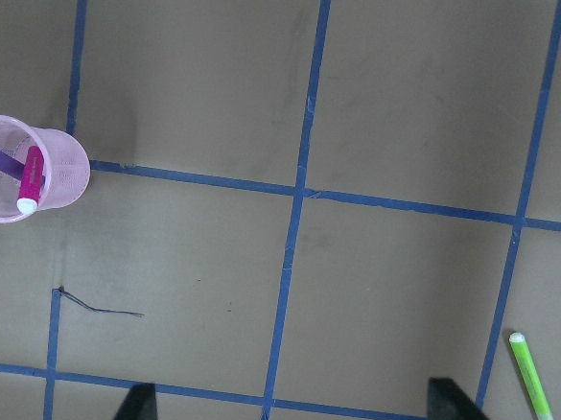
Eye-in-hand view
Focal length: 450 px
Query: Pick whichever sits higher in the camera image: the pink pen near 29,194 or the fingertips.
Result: The pink pen near 29,194
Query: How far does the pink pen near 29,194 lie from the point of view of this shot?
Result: 35.8 cm
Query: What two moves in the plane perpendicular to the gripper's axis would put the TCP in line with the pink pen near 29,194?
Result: Left by 19.6 cm and up by 6.7 cm
